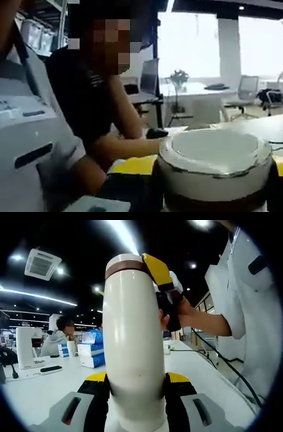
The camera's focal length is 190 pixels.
is the cup lid at 214,155 behind the spot at 225,68 depth-wise
True or false?
Answer: False.
Tell me how far into the scene the spot at 258,71 sits, measured from the camera. I need it in cm. Round it.
Answer: Approximately 441 cm.
depth of the spot at 94,188
I need it in cm. Round it.
Answer: Approximately 42 cm.
How much distance separates the camera from the spot at 262,210? I need it in cm. Round it.
Answer: Approximately 8 cm.
Give an estimate of the distance between the cup lid at 214,155 and the spot at 262,210. I need it in cm. Round it.
Answer: Approximately 5 cm.
the depth at the spot at 206,57? I need it in cm. Round it.
Answer: Approximately 453 cm.
Has the spot at 178,2 got more than 220 cm of space between it and the camera? True or false?
Answer: True.
Estimate the distance between the camera and the spot at 182,15. I need it in cm. Round it.
Answer: Approximately 445 cm.
